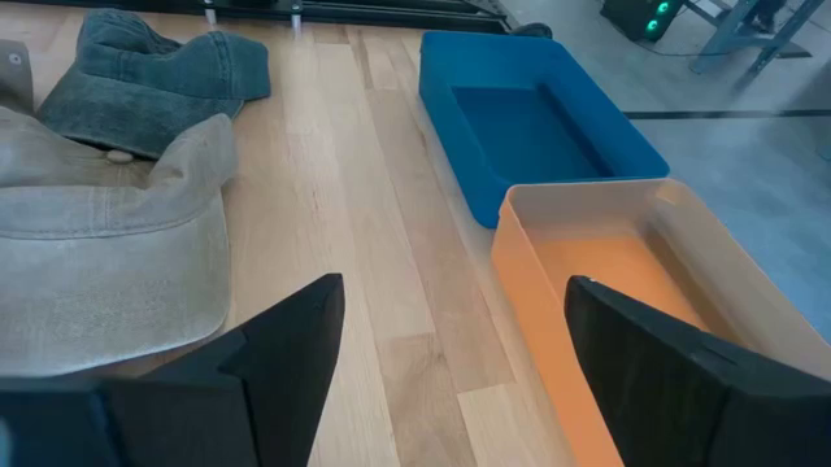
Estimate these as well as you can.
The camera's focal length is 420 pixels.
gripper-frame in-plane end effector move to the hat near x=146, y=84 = left by 250 millimetres / up by 49 millimetres
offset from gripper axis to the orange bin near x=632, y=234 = right by 205 millimetres / down by 91 millimetres
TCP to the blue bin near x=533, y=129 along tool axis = 429 millimetres
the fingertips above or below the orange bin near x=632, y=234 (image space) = below
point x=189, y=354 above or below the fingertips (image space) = below
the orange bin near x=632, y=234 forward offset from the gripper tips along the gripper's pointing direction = 293 millimetres
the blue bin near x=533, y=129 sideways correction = right by 133 millimetres
